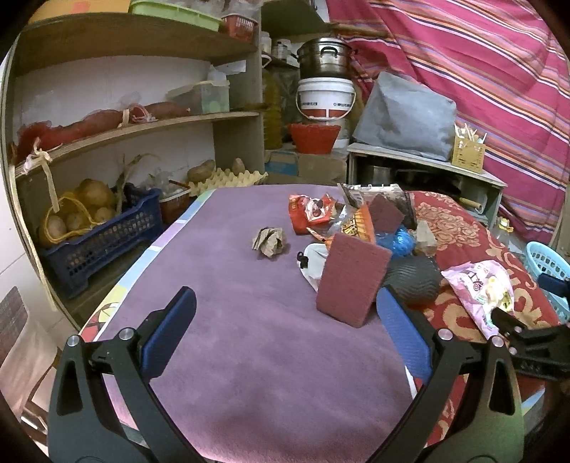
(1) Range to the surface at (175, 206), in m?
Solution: 0.573 metres
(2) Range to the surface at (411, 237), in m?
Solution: 0.280 metres
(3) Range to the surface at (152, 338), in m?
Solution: 0.064 metres
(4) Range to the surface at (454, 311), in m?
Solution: 0.190 metres
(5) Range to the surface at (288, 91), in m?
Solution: 1.055 metres
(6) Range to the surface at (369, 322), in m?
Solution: 0.203 metres
